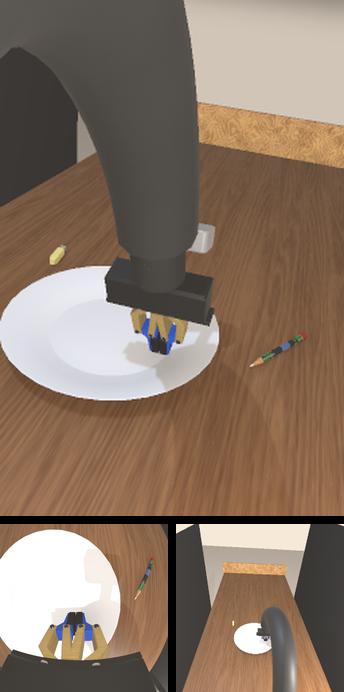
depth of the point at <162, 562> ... 11 centimetres
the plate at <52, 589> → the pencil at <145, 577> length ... 16 centimetres
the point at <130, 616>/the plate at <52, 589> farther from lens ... The point at <130, 616>
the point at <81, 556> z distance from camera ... 9 centimetres
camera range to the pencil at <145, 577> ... 11 centimetres
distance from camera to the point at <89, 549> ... 9 centimetres
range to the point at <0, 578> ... 9 centimetres
